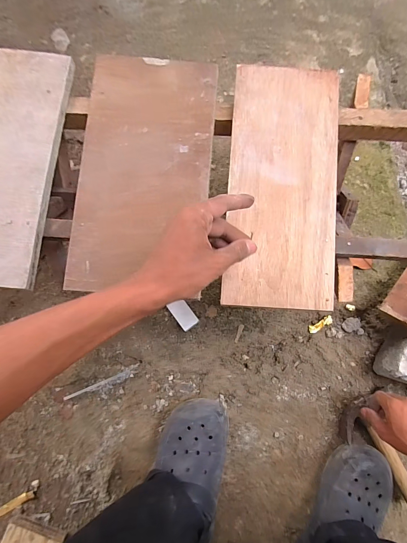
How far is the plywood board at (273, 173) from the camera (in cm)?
39.1
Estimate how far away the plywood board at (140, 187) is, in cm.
39.1
